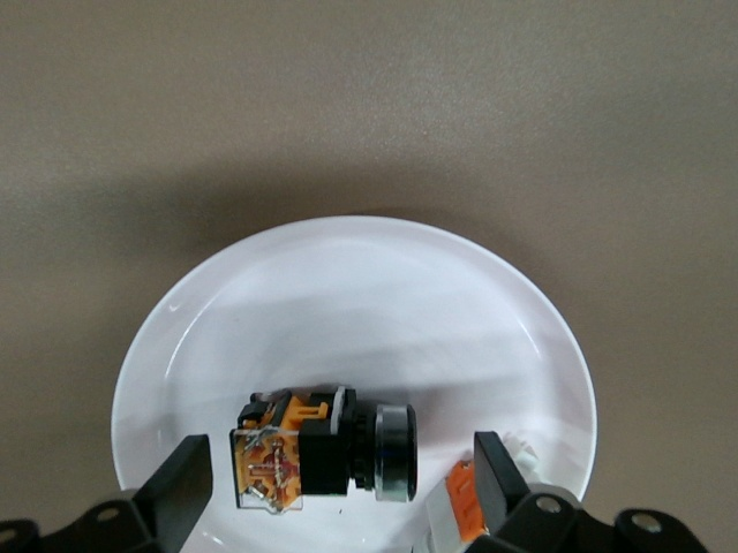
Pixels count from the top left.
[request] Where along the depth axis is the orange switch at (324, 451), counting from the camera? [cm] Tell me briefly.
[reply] The orange switch at (324, 451) sits 15.8 cm from the camera.
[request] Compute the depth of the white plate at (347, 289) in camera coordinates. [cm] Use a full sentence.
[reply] In camera coordinates, the white plate at (347, 289) has a depth of 17.1 cm.
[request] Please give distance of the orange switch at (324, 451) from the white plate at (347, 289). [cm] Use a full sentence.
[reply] Measured point to point, the orange switch at (324, 451) and the white plate at (347, 289) are 5.9 cm apart.
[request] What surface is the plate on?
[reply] A plain brownish-grey surface
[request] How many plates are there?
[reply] One
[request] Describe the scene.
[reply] A round white plate sits on a plain brownish-grey surface. On it are a black and orange push-button switch with a clear cover and a silver ring, and a white and orange part that is partly hidden. Two black gripper fingers reach in from the bottom corners.
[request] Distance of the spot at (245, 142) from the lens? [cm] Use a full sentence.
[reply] The camera is separated from the spot at (245, 142) by 16.0 cm.
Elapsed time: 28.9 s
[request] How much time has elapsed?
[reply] 28.9 s
